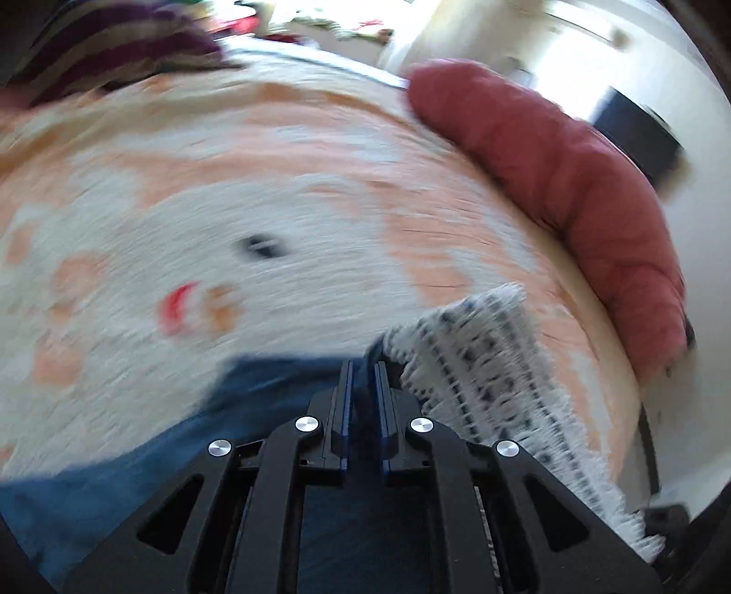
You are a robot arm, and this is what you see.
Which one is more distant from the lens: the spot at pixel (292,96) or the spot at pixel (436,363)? The spot at pixel (292,96), I'd say.
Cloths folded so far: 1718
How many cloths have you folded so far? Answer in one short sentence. I have folded 1718 cloths so far.
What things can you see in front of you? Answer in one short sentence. I can see a patterned blanket, a lacy white cloth, dark blue fabric, a long red bolster and a striped cushion.
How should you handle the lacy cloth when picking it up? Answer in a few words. Pinch gently, avoid snagging the lace.
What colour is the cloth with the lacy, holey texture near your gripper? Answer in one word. White
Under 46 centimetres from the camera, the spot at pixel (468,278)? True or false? true
